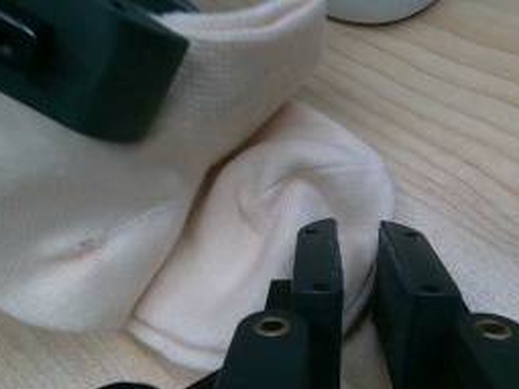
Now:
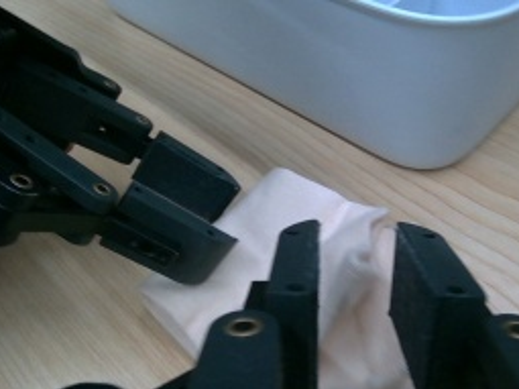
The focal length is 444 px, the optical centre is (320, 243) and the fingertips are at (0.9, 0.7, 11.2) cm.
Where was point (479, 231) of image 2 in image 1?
[454, 94]
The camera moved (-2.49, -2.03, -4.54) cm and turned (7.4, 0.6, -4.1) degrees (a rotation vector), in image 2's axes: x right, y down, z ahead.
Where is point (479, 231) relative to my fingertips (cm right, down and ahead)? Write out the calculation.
Same point in image 1: (454, 94)
Lens distortion: small
Corrected for the turn = (454, 94) rotated by (-7.4, -0.6, 4.1) degrees = (453, 165)
Parallax in y = 165 - 231 = -66 px
Pixels from centre = 165 - 243 = -78 px
Depth = (focal length * move down - pixels from centre * move ahead) / parallax = (444 * (-2.03) - (-78) * (-4.54)) / (-66) = (-901.32 - 354.12) / (-66) = -1255.44 / (-66) = 19.0 cm
Right of the camera = (x - centre x) * depth / focal length = (479 - 320) * 19.0 / 444 = 6.8 cm
Down from the camera = (y - centre y) * depth / focal length = (231 - 243) * 19.0 / 444 = -0.5 cm
Offset = (right, down, depth) - fingertips = (6.8, -0.5, 19.0) - (0.9, 0.7, 11.2) = (5.9, -1.2, 7.8) cm
Between the fingers? no
